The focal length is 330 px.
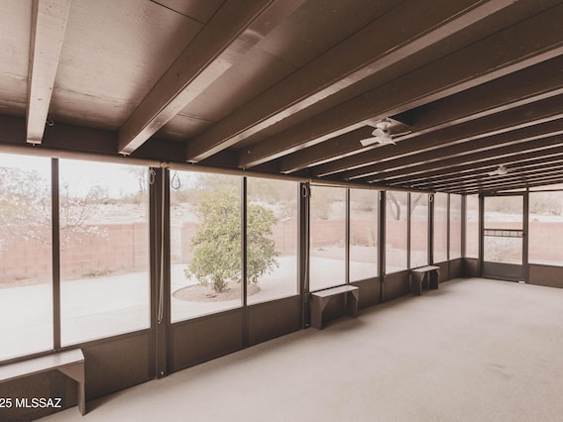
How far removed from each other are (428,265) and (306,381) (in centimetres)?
514

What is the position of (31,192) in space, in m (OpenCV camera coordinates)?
(-2.17, -0.16, 2.93)

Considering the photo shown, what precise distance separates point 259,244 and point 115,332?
1895mm

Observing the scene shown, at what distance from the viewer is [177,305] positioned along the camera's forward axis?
3.71 meters

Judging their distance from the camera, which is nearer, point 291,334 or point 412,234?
point 291,334

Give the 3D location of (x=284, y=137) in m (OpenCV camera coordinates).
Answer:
(0.04, -0.71, 3.16)

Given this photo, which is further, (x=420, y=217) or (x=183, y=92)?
(x=420, y=217)

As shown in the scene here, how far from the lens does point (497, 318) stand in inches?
203

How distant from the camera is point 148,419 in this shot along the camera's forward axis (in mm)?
2762

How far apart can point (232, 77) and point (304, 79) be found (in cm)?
47

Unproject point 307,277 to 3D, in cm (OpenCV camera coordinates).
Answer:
(40, 99, 486)

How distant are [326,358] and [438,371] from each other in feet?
3.97

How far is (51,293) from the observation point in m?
3.01

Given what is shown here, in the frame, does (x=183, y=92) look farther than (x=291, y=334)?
No

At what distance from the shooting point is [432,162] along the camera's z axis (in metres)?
4.55

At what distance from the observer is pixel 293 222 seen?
479 centimetres

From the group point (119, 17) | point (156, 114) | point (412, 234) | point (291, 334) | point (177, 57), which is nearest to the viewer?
point (119, 17)

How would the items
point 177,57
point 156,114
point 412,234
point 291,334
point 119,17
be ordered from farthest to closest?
point 412,234
point 291,334
point 156,114
point 177,57
point 119,17

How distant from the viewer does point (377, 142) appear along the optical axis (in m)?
2.86

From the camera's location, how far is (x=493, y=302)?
6.04 m

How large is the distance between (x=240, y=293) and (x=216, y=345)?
652 millimetres

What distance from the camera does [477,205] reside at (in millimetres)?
8400

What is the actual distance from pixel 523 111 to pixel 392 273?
4.38 metres
